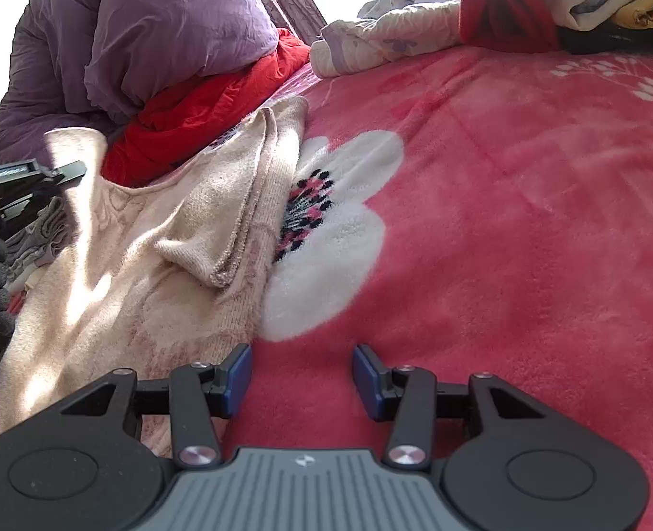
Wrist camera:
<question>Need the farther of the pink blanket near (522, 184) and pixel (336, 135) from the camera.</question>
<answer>pixel (336, 135)</answer>
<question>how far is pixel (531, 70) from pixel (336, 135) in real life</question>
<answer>7.6 inches</answer>
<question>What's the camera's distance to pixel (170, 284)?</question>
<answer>9.2 inches</answer>
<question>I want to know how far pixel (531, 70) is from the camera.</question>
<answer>9.3 inches</answer>
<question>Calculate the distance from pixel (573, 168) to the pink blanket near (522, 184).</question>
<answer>1.3 inches</answer>
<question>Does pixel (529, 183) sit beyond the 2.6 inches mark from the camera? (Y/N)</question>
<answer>Y</answer>
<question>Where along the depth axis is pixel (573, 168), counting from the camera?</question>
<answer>6.0 inches</answer>
